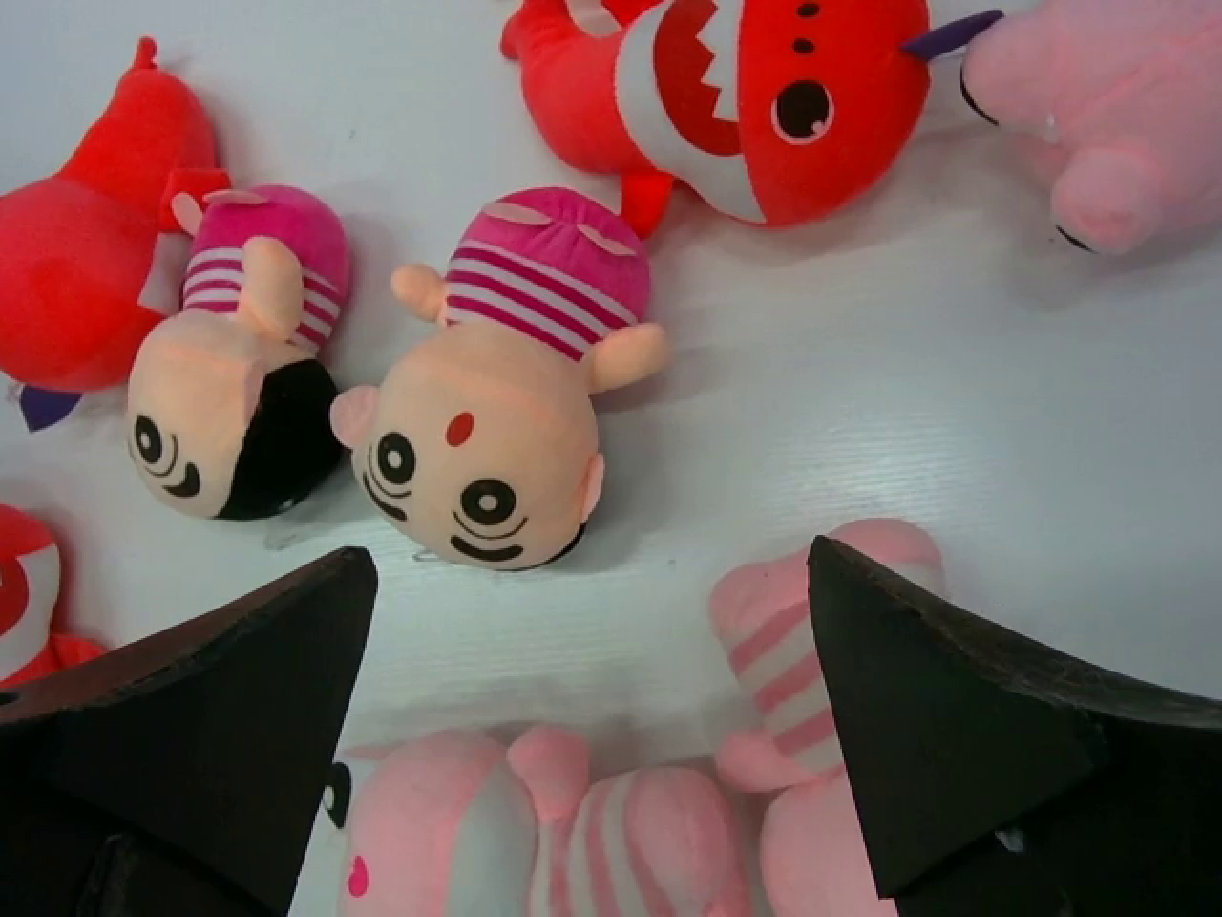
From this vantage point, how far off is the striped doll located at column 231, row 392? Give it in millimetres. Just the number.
329
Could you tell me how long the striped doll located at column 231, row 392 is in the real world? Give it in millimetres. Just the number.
161
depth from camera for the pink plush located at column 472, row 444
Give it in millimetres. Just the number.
295
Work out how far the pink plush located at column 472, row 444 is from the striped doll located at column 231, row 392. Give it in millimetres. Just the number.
119
